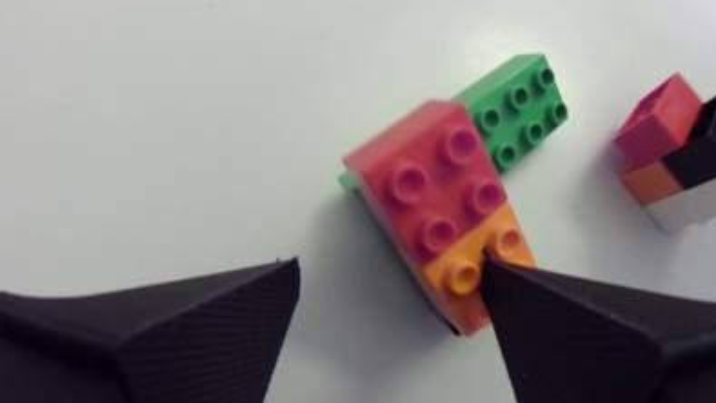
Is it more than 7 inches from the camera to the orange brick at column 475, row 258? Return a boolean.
false

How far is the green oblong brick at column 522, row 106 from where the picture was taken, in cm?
14

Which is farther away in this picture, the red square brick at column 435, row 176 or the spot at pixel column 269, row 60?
spot at pixel column 269, row 60

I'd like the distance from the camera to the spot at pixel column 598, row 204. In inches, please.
7

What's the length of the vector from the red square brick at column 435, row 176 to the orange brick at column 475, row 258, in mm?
27

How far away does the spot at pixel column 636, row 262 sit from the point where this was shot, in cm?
16

